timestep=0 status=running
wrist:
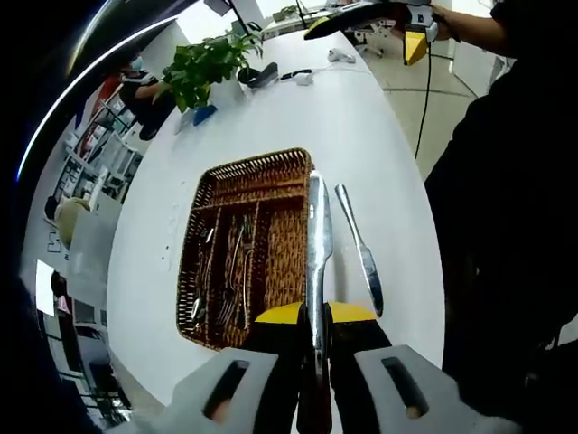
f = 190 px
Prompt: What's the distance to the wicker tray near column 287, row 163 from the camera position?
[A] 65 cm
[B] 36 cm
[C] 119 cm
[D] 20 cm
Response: [B]

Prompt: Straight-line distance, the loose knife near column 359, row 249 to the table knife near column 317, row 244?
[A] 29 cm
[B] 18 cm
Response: [B]

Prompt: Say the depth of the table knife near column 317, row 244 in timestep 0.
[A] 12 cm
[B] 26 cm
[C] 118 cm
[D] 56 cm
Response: [A]

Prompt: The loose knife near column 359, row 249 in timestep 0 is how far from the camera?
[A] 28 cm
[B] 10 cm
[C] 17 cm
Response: [A]

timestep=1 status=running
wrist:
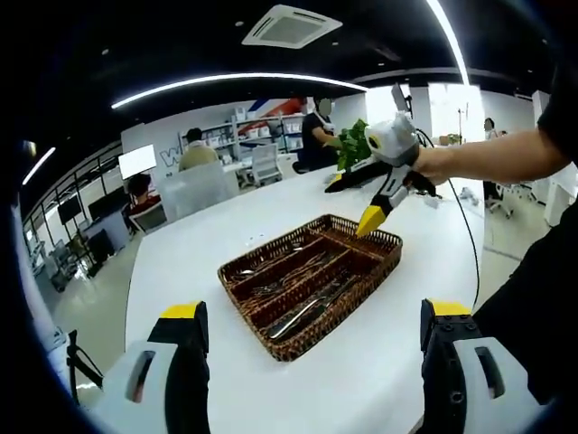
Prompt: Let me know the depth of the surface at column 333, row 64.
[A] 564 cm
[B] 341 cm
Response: [B]

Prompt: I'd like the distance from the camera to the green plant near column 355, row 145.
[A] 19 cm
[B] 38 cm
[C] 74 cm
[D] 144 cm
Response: [C]

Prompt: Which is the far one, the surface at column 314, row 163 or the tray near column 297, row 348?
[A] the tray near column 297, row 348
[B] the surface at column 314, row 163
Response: [B]

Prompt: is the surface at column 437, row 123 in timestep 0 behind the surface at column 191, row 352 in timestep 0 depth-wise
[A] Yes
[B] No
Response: [A]

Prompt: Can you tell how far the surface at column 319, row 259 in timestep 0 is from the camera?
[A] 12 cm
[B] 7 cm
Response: [A]

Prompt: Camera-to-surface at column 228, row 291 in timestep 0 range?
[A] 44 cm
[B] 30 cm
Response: [B]

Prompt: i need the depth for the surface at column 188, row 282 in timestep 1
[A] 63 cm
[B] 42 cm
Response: [B]

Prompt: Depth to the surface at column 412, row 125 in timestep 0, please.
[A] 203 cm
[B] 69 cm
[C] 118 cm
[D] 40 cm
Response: [C]

